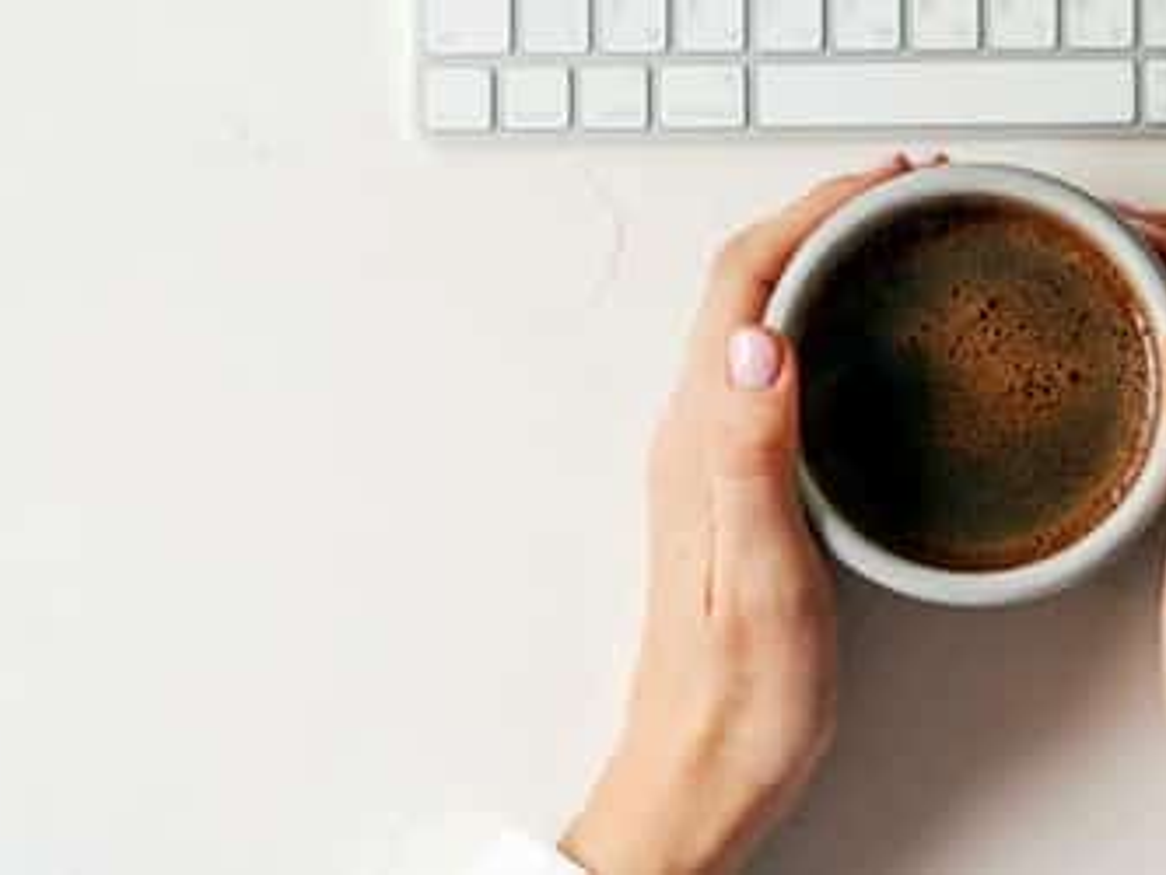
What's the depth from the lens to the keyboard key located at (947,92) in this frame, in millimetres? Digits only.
811

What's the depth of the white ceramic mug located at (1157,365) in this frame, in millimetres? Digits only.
756

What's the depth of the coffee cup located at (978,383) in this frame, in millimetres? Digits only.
755

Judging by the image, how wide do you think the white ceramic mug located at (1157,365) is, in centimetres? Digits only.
10

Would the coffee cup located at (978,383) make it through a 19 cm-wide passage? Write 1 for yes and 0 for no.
1

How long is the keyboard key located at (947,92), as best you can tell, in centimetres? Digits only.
9

